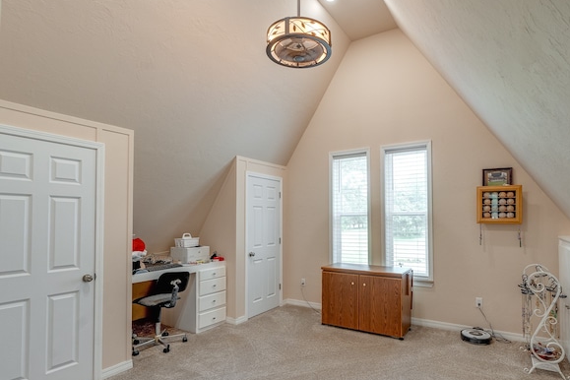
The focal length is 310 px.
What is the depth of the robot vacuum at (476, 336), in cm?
349.2
